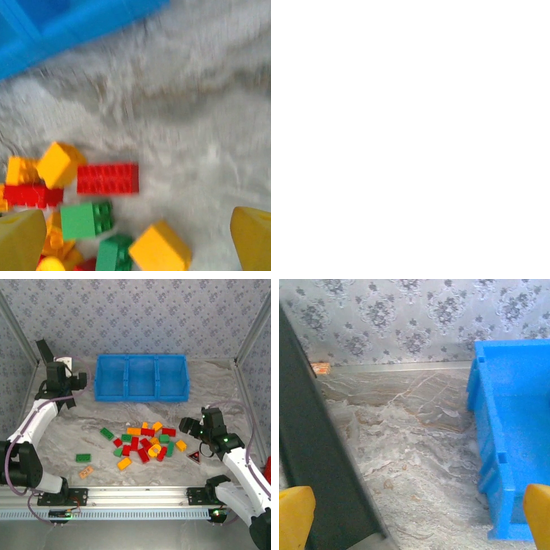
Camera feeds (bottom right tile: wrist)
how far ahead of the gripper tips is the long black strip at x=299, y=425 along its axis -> Something like 99 millimeters.
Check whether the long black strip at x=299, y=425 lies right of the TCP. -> no
